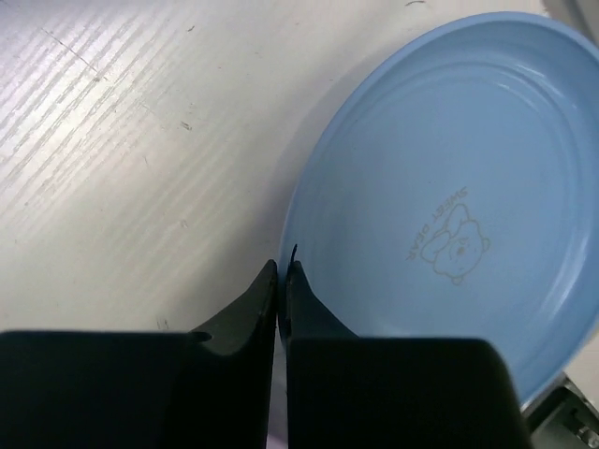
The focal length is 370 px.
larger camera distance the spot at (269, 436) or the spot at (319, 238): the spot at (319, 238)
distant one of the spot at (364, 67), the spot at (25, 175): the spot at (364, 67)
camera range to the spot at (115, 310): 15.3 cm
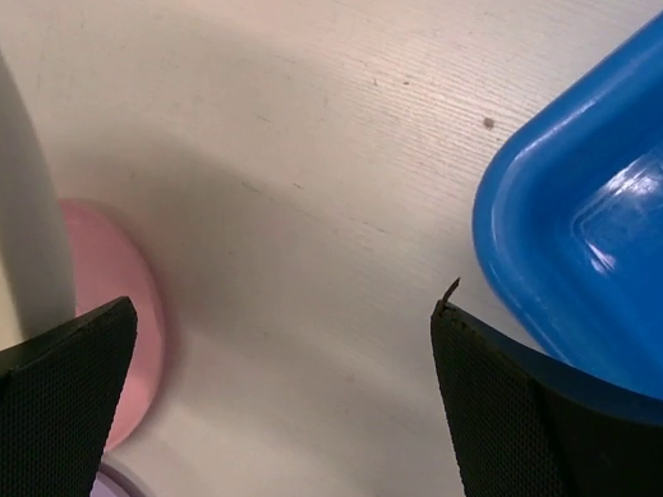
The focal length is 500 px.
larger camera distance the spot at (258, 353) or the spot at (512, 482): the spot at (258, 353)
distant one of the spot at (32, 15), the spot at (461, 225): the spot at (32, 15)
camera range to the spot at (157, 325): 35.9 cm
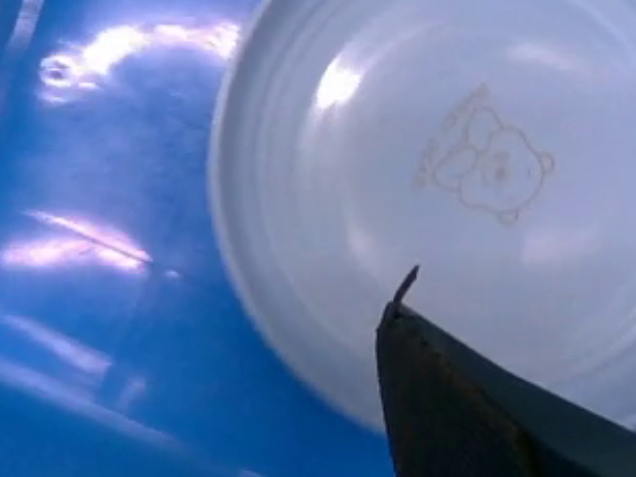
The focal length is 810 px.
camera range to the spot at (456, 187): 30.5 cm
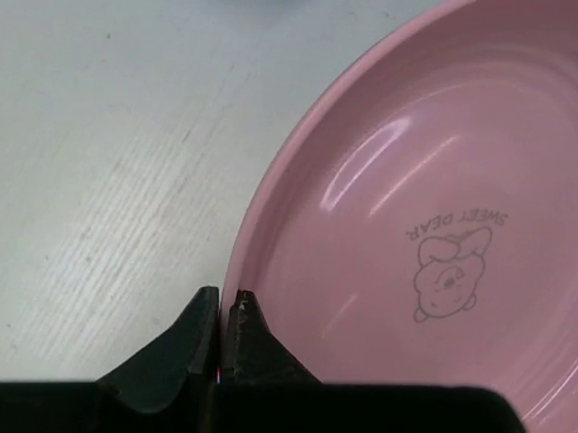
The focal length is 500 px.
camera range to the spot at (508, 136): 18.3 cm
